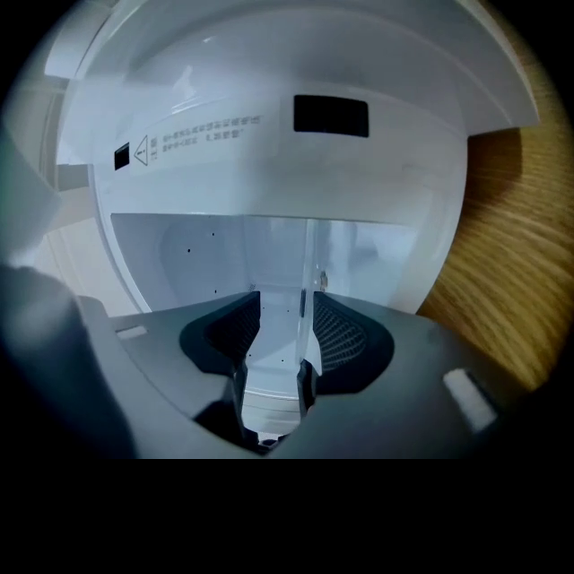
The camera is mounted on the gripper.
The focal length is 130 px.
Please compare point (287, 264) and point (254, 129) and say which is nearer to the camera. Point (254, 129)
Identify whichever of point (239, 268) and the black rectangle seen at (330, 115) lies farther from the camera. Point (239, 268)
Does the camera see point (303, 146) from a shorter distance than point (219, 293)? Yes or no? Yes
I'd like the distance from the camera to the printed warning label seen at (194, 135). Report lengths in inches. 1.4 inches
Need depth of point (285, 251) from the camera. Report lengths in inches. 13.1 inches
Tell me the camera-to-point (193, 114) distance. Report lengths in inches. 1.3 inches
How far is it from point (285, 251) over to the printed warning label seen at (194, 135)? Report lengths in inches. 12.3 inches
